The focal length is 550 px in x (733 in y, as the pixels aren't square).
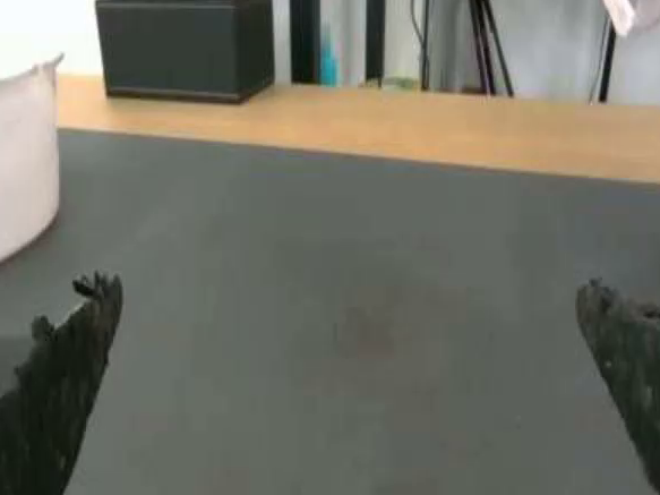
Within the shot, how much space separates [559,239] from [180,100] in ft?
1.661

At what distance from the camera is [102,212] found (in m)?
0.437

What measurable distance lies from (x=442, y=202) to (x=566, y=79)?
2630 mm

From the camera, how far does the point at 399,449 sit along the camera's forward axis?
234 millimetres

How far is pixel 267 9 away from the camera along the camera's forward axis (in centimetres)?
75.7

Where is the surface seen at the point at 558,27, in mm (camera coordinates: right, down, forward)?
(1082, -777, 2725)

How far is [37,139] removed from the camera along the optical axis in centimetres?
38.0

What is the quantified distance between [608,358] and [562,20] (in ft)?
9.547

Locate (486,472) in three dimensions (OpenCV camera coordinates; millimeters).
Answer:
(63, 69, 224)

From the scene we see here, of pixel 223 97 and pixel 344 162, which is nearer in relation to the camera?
pixel 344 162

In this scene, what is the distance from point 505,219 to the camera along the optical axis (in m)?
0.415

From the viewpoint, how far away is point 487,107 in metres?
0.668

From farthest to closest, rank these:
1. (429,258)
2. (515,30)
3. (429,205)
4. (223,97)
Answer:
(515,30) > (223,97) > (429,205) > (429,258)

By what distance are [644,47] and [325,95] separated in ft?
7.651

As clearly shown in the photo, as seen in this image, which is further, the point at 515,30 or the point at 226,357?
the point at 515,30

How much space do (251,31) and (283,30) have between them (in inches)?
10.35

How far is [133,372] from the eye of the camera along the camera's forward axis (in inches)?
10.90

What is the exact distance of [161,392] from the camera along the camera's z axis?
265 millimetres

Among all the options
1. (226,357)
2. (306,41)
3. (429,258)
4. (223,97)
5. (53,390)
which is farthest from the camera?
(306,41)

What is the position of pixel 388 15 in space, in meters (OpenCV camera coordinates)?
(0.183, -0.546, 1.791)

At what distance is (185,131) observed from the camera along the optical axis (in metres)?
0.615

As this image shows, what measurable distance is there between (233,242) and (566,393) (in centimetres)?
22.7

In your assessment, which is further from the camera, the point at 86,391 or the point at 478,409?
the point at 478,409
